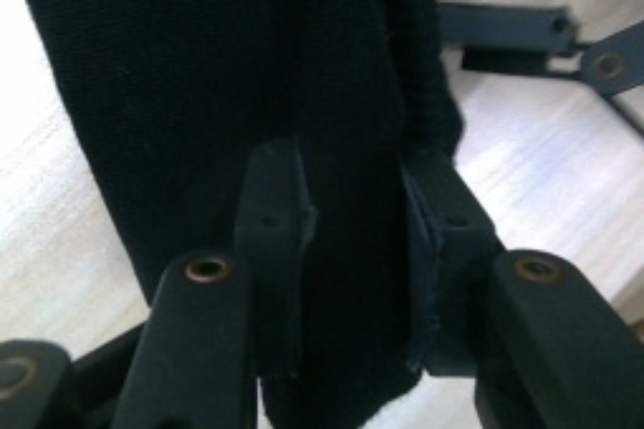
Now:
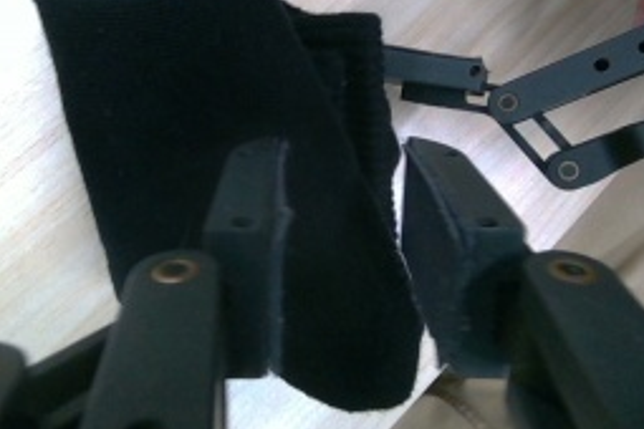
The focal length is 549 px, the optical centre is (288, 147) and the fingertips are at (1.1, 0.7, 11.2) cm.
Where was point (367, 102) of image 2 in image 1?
[418, 61]
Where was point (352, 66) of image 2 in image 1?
[395, 16]
